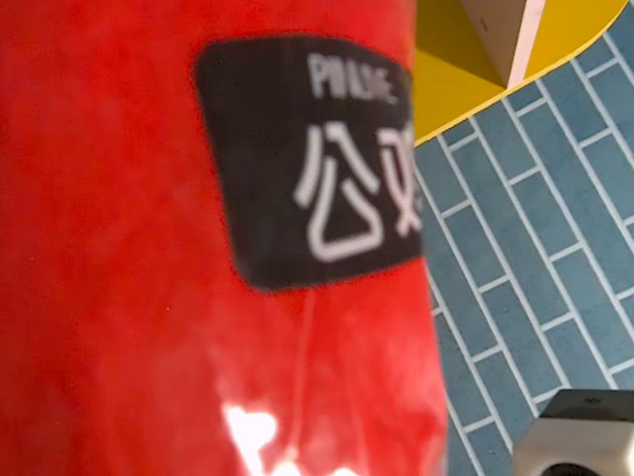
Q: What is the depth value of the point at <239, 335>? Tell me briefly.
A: The point at <239, 335> lies at roughly 60 millimeters from the camera.
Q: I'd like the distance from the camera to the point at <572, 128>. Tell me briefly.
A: From the lens, the point at <572, 128> is about 657 millimeters away.
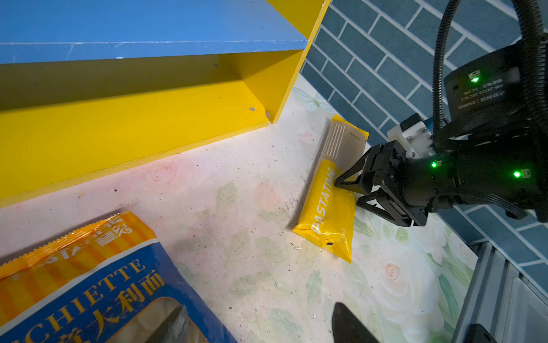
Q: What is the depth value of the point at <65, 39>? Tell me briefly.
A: The point at <65, 39> lies at roughly 145 millimeters from the camera.
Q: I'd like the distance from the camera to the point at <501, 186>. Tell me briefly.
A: From the lens, the point at <501, 186> is about 183 millimeters away.
